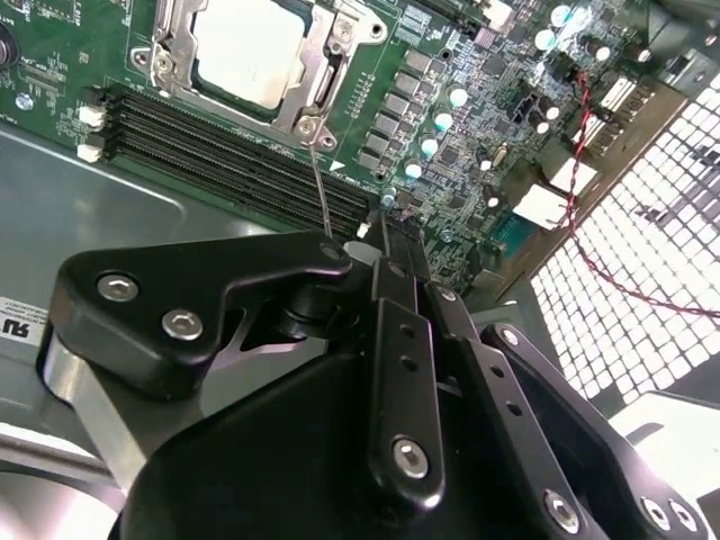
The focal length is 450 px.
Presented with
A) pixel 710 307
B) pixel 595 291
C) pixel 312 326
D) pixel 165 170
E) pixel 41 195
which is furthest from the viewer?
pixel 165 170

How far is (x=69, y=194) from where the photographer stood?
216mm

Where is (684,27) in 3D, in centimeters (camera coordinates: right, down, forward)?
(13.0, -9.6, 17.7)

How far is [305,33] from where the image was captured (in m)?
0.187

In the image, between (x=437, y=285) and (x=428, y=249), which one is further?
(x=428, y=249)

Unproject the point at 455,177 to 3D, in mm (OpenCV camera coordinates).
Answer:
(50, -47, 231)

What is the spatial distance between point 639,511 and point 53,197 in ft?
0.813

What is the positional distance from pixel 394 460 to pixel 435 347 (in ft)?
0.155

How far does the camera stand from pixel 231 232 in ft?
0.815

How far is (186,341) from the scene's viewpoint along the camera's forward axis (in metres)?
0.070

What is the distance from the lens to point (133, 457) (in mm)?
64

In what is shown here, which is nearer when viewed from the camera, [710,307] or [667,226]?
[710,307]

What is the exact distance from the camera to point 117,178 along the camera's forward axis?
0.781 ft

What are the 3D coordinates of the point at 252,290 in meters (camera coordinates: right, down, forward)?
(-0.022, 0.005, 0.093)

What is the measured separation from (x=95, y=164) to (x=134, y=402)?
0.697ft

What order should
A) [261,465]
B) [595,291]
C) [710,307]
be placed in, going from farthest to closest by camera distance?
[595,291] → [710,307] → [261,465]

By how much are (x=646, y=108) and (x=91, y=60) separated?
0.249 metres

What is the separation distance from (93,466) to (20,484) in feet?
0.679

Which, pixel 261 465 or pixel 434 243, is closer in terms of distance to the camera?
pixel 261 465

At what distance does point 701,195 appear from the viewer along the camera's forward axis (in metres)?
0.148

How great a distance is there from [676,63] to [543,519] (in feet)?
0.610

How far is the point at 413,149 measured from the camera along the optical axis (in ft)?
0.730

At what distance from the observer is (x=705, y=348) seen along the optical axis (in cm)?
12.8
